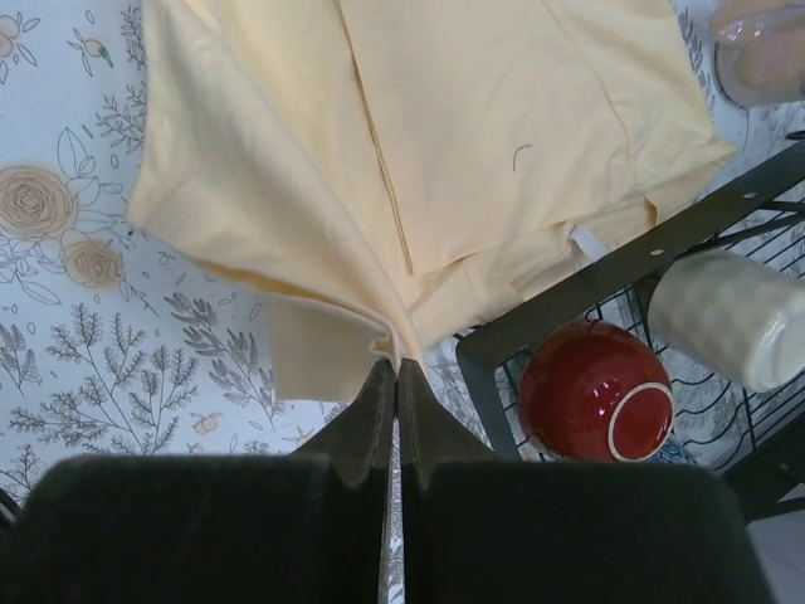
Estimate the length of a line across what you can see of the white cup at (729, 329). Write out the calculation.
True span ≈ 8.1 cm
Endpoints: (714, 369), (755, 264)
Apparent span = √((755 − 714)² + (369 − 264)²) = 113 px
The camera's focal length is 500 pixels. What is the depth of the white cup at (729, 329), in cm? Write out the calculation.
Depth = focal length × true span ÷ apparent span = 500 × 8.1 ÷ 113 = 35.8 cm
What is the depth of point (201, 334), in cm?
30.8
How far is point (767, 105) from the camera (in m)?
0.426
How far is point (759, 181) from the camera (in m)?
0.379
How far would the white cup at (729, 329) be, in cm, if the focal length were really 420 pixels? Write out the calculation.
Depth = focal length × true span ÷ apparent span = 420 × 8.1 ÷ 113 = 30.1 cm
